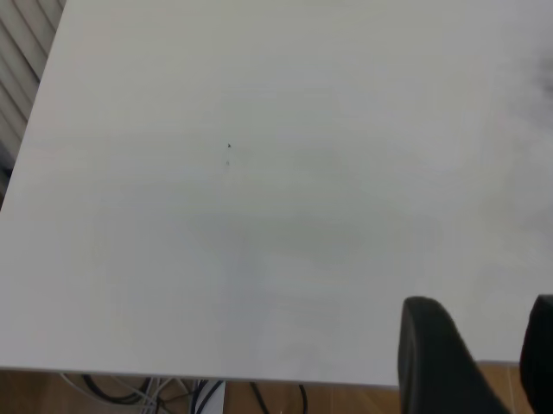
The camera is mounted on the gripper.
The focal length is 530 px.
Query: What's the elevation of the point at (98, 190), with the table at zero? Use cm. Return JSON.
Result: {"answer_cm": 0.0}
